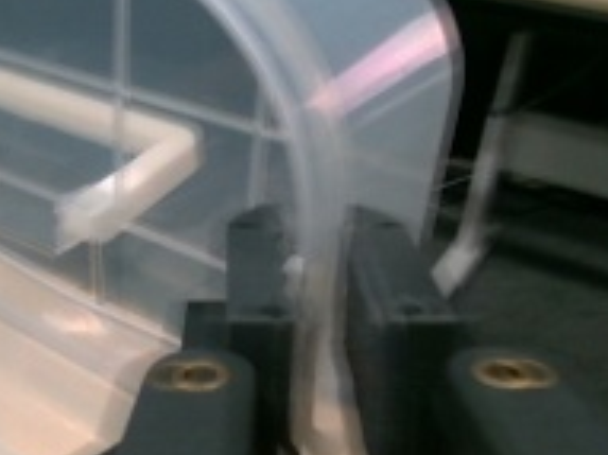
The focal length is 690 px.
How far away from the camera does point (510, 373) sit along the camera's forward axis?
0.246 ft

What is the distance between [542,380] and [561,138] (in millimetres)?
1508

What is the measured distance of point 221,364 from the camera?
0.074 metres

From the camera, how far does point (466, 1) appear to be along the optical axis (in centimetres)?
93.2

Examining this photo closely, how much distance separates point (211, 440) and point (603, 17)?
3.085 ft

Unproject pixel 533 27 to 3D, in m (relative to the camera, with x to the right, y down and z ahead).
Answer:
(0.295, -0.260, 0.913)

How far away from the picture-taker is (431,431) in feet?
0.265

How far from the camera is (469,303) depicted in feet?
5.039

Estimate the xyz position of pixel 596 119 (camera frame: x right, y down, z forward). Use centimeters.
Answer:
(65.1, -24.3, 159.2)

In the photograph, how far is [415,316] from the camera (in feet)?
0.262

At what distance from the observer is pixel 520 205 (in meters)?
1.902

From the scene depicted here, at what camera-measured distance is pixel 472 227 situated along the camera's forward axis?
5.401 feet

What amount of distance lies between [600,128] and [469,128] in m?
0.433

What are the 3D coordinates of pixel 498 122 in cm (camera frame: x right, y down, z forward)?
(40.9, -22.4, 150.1)

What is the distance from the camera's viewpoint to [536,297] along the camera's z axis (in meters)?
1.569

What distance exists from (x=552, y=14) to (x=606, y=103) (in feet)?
2.515
